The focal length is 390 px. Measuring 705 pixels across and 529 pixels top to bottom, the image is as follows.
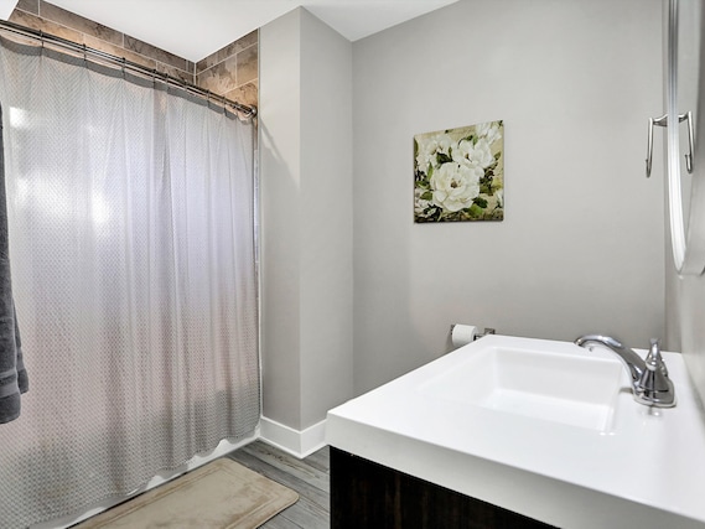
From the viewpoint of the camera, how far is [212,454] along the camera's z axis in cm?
218

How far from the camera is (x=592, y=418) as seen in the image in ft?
3.55

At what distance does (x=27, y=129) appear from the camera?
1.49 meters

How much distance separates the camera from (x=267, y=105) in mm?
2358

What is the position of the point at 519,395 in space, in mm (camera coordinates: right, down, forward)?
(539, 423, 1265)

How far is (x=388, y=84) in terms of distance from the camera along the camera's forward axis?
7.78 ft

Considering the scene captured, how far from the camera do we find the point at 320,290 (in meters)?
2.32

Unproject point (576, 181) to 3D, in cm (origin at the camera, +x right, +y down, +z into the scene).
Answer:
(103, -38, 179)

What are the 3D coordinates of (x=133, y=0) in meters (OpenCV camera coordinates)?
(-1.15, -1.38, 2.06)

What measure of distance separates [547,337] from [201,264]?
178 cm

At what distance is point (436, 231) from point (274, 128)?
1124 mm

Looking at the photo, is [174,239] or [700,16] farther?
[174,239]

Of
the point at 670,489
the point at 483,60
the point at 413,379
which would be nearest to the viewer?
the point at 670,489

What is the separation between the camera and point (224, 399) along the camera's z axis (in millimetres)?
2208

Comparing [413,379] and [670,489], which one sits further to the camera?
[413,379]

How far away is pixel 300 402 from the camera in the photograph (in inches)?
87.0

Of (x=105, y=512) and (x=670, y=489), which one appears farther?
(x=105, y=512)

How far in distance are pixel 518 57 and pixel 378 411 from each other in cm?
188

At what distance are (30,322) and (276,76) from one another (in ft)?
5.68

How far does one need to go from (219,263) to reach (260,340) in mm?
557

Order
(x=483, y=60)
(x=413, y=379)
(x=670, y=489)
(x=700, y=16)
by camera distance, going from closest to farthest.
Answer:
(x=670, y=489) → (x=700, y=16) → (x=413, y=379) → (x=483, y=60)

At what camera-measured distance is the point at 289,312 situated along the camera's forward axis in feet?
7.39

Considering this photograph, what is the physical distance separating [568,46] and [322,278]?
168 cm
